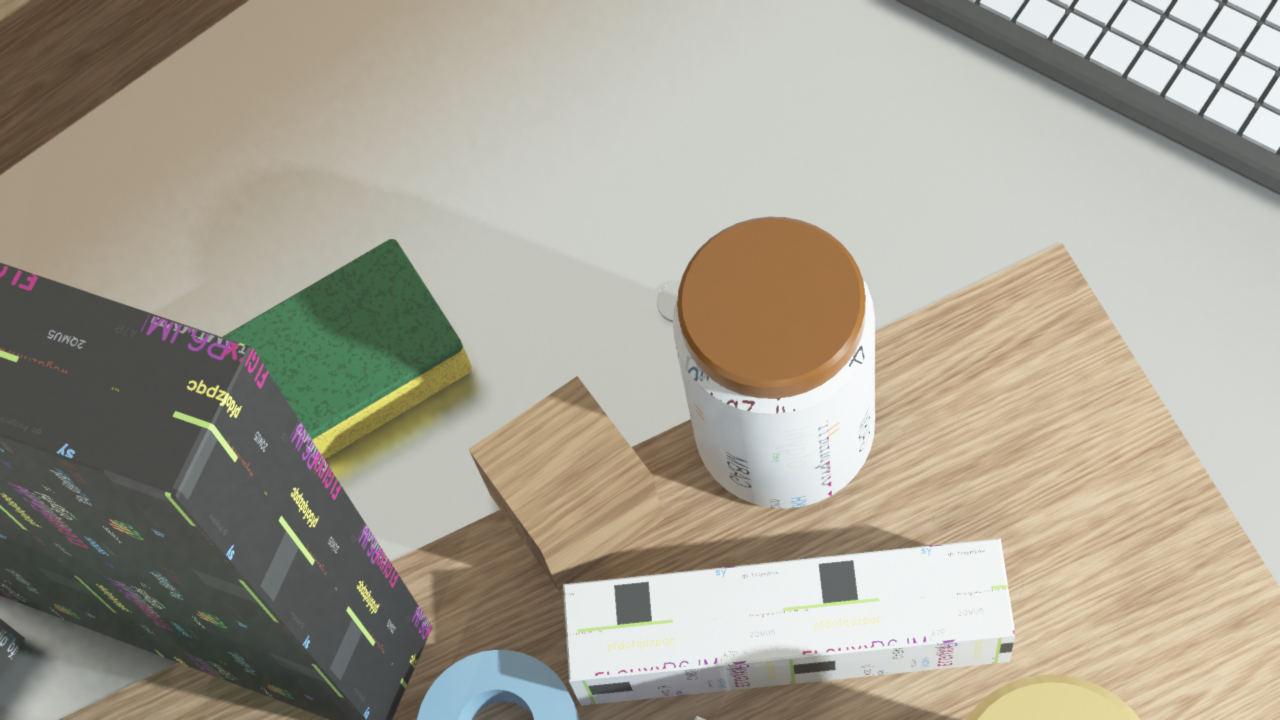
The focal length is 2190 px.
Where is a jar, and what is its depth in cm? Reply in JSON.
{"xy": [777, 360], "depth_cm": 81.6}
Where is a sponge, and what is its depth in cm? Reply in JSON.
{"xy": [357, 347], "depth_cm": 95.1}
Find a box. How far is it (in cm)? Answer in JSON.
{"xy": [788, 622], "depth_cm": 87.2}
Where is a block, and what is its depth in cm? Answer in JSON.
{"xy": [568, 482], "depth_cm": 88.9}
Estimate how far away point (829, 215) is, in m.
0.987
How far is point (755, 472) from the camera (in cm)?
89.2
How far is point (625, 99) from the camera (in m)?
1.022
